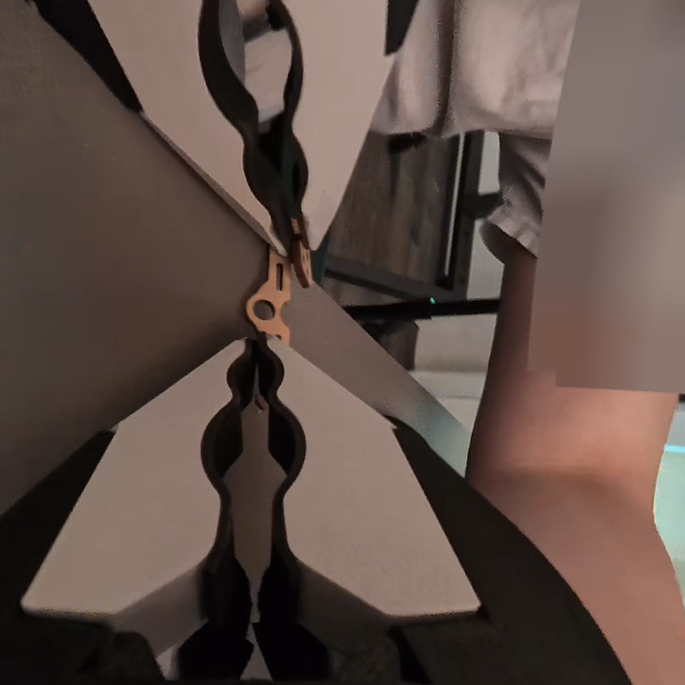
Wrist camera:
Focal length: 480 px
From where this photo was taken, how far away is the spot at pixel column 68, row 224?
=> Approximately 101 mm
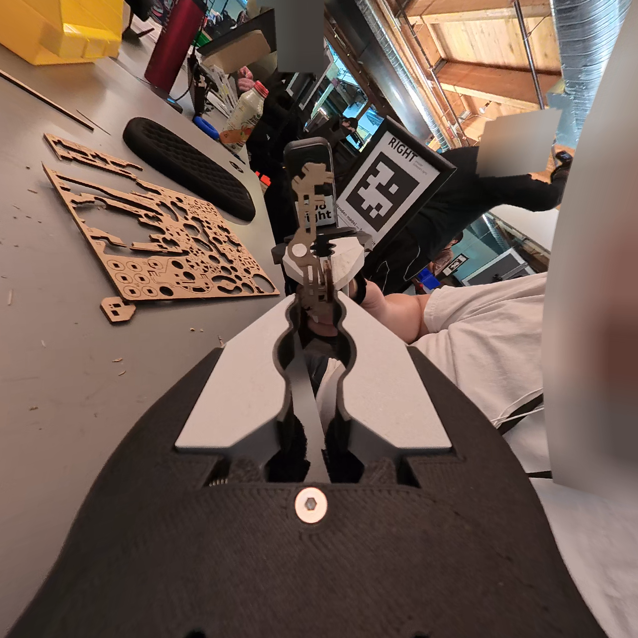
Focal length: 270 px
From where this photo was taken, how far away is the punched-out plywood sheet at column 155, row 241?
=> Approximately 239 mm
